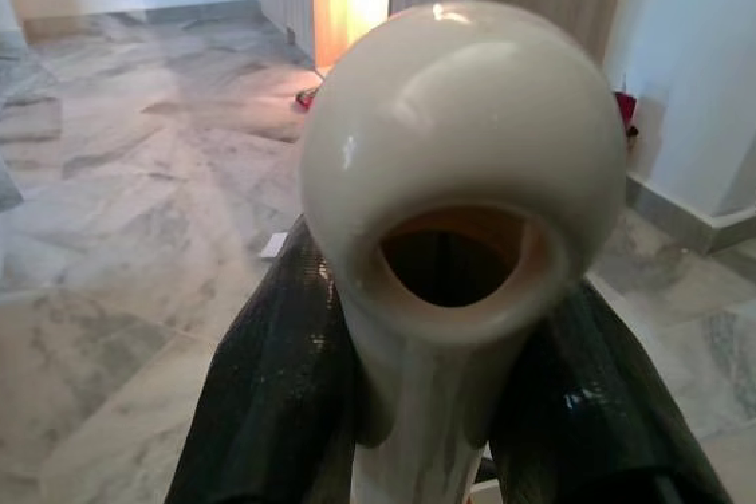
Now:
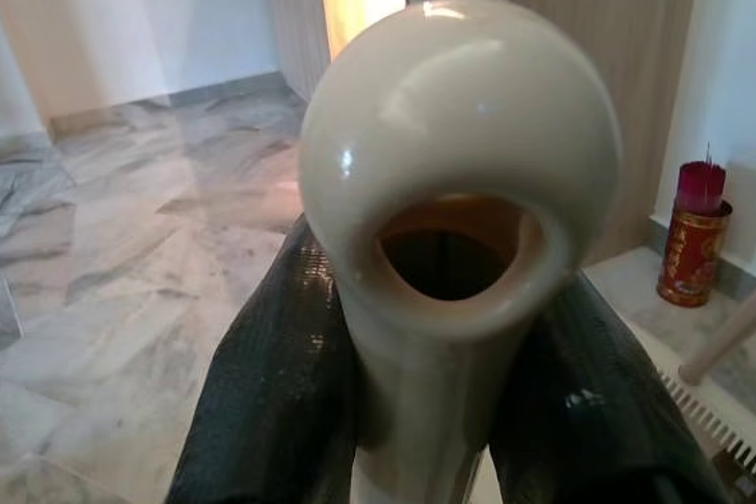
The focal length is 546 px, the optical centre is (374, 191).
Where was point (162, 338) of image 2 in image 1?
[157, 209]
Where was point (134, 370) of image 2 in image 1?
[133, 230]
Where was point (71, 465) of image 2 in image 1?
[86, 293]
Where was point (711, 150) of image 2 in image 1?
[626, 80]
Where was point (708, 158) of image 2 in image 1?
[624, 87]
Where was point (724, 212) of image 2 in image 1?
[632, 134]
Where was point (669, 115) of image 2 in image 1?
[601, 56]
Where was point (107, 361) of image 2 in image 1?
[108, 222]
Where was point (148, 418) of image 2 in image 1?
[149, 264]
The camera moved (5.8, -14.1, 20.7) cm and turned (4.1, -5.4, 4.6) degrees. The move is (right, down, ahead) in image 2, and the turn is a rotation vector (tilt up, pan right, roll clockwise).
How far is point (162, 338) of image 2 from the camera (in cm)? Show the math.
In image 1: (157, 209)
Lens distortion: small
With the camera's turn undone = (157, 209) rotated by (-4.1, 5.4, -4.6) degrees = (217, 262)
Shift in y = 262 − 338 = -76 px
Pixels from centre = 262 − 191 = 71 px
Depth = (focal length × move down − pixels from centre × move ahead) ÷ shift = (546 × (-14.1) − 71 × 20.7) ÷ (-76) = (-7698.6 − 1469.7) ÷ (-76) = -9168.3 ÷ (-76) = 120.6 cm
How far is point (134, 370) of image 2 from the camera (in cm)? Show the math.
In image 1: (133, 230)
Lens distortion: small
With the camera's turn undone = (133, 230) rotated by (-4.1, 5.4, -4.6) degrees = (196, 284)
Shift in y = 284 − 370 = -86 px
Pixels from centre = 284 − 191 = 93 px
Depth = (focal length × move down − pixels from centre × move ahead) ÷ shift = (546 × (-14.1) − 93 × 20.7) ÷ (-86) = (-7698.6 − 1925.1) ÷ (-86) = -9623.7 ÷ (-86) = 111.9 cm
